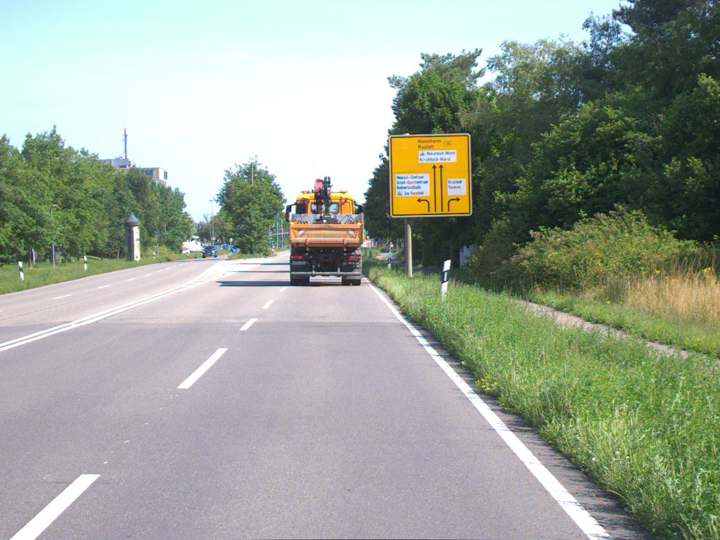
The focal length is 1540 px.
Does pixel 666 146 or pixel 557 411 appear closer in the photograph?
pixel 557 411

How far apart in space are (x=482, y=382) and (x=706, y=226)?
93.7 ft

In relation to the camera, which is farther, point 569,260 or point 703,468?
point 569,260

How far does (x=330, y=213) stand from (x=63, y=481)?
152 feet

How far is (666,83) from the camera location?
54.4 m

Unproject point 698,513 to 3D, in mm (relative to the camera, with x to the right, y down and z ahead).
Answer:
(1636, 1168, 7448)

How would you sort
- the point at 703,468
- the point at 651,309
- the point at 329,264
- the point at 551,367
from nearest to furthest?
the point at 703,468 → the point at 551,367 → the point at 651,309 → the point at 329,264

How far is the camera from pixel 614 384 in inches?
573

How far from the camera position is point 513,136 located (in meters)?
77.8

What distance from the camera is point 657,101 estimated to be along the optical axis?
168 feet

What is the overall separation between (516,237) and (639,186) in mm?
14150

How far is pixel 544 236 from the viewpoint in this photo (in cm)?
5105

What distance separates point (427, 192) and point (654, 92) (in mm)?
12760

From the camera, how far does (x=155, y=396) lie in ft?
50.1

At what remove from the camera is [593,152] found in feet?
167

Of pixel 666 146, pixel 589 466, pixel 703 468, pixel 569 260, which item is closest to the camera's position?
pixel 703 468

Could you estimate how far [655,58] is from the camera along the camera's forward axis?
53953 millimetres

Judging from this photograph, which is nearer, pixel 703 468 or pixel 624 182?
pixel 703 468

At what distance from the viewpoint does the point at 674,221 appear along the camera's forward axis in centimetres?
4422

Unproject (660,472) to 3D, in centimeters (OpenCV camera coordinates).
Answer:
(176, 117, 902)

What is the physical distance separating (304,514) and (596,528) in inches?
65.0

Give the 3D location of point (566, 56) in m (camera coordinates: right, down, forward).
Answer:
(9.57, -9.81, 71.41)

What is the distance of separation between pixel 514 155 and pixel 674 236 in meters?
30.3
